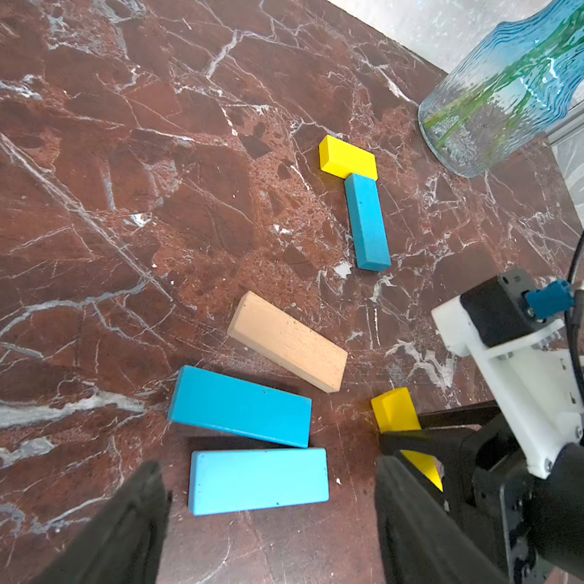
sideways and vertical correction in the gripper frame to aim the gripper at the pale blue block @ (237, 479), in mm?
The gripper should go 18mm to the left and 87mm down.
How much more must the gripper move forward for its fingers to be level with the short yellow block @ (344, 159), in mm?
Close to 277mm.
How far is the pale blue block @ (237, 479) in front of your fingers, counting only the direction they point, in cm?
About 5.9cm.
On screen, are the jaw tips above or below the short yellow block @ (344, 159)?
In the photo, the jaw tips are below the short yellow block @ (344, 159).
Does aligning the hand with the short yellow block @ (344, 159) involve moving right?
Yes.
